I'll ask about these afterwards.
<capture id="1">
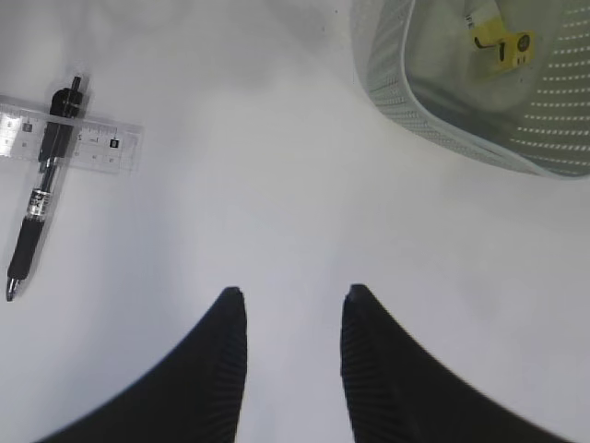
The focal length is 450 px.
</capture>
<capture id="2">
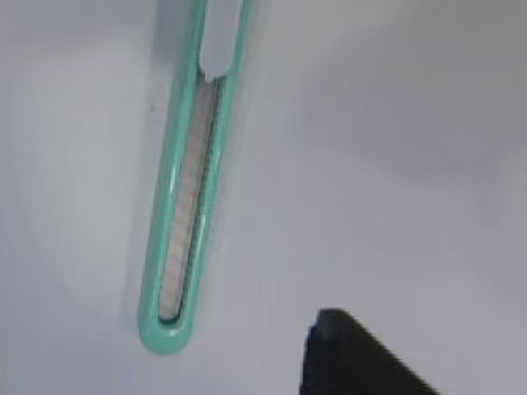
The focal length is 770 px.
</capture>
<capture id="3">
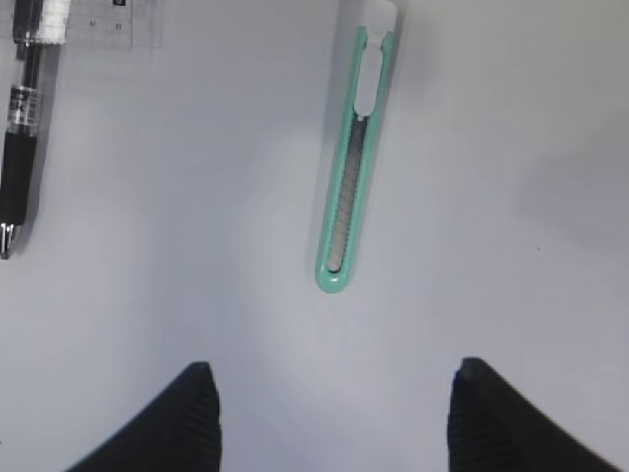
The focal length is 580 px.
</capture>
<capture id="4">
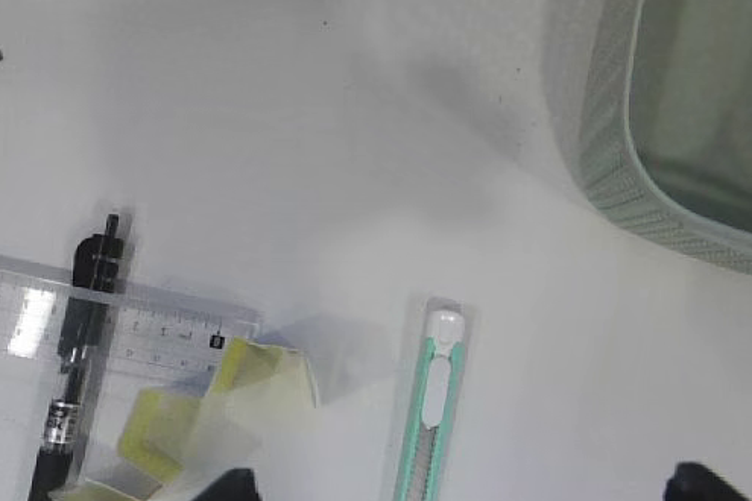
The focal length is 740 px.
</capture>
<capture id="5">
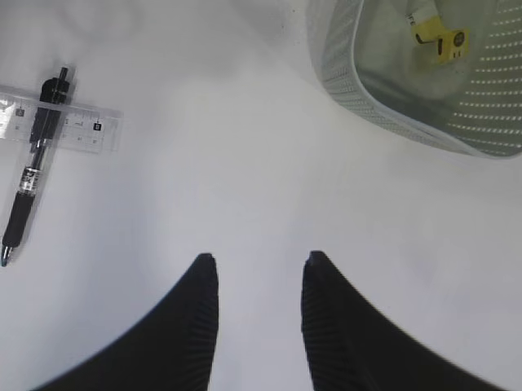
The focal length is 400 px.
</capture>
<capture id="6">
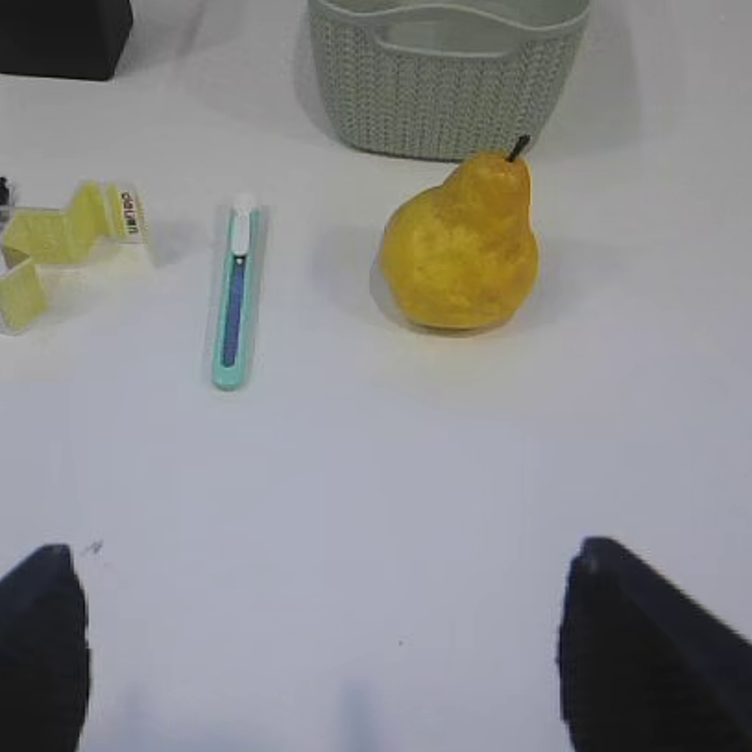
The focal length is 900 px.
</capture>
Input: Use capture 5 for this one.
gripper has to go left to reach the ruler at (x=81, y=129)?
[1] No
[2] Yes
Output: [2] Yes
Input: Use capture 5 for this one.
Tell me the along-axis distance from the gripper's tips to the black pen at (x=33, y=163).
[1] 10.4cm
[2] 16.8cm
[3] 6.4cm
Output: [2] 16.8cm
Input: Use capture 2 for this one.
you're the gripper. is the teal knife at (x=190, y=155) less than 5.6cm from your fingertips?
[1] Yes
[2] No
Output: [2] No
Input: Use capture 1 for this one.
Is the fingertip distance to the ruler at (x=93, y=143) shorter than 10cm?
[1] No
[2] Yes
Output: [1] No
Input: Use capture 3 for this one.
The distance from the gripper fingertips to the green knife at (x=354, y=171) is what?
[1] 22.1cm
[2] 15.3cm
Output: [2] 15.3cm
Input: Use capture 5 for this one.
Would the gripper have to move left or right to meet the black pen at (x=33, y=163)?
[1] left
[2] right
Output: [1] left
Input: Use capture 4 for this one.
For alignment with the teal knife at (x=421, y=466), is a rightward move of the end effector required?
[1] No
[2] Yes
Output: [1] No
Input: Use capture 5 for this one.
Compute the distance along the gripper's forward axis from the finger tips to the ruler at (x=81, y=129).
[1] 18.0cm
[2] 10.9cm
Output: [1] 18.0cm
